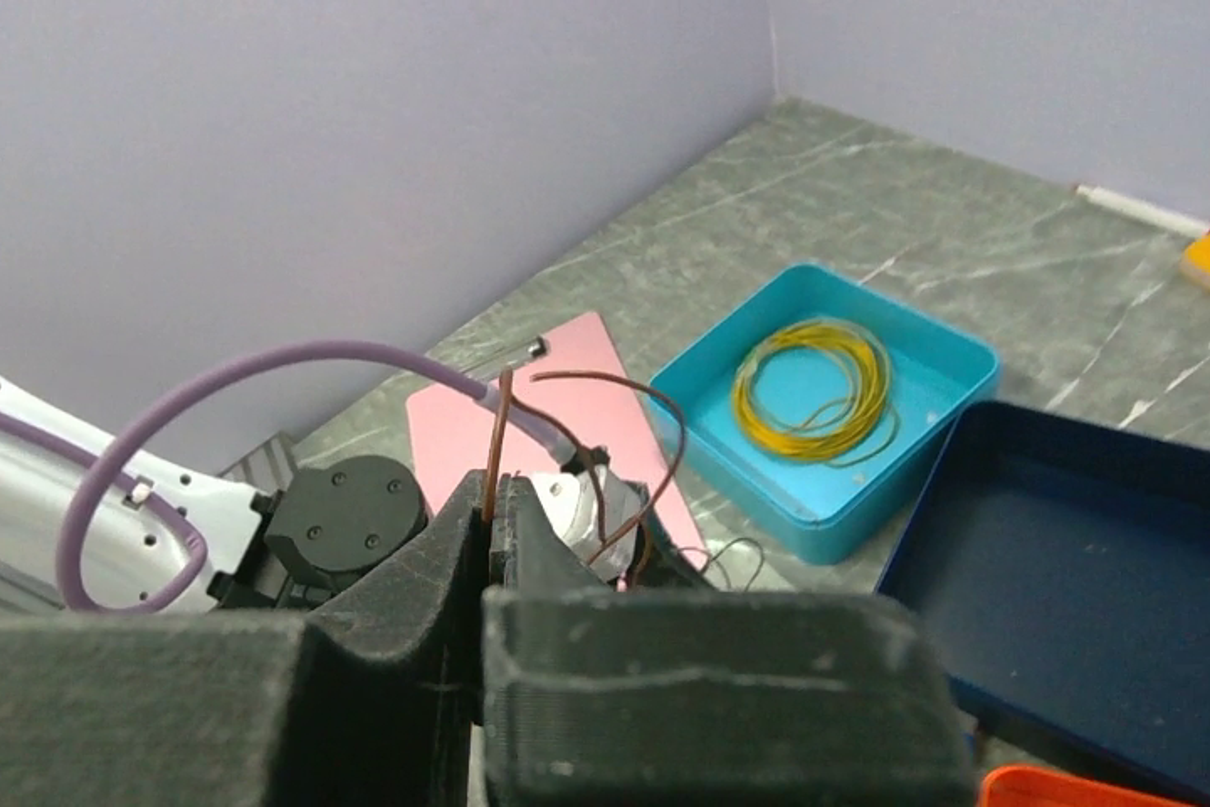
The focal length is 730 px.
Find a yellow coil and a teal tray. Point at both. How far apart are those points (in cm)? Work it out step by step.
Yellow coil: at (815, 441), depth ≈ 54.0 cm
Teal tray: at (933, 352), depth ≈ 53.8 cm
Offset in the image plane ≈ 10.9 cm
Depth offset = 54.0 - 53.8 = 0.2 cm
Straight-line distance = √(offset in the image plane² + depth offset²) = √(10.9² + 0.2²) = 10.9 cm
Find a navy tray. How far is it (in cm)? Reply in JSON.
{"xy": [1057, 567], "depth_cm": 43.8}
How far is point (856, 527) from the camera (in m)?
0.472
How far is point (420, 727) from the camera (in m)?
0.051
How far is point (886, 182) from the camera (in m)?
0.703
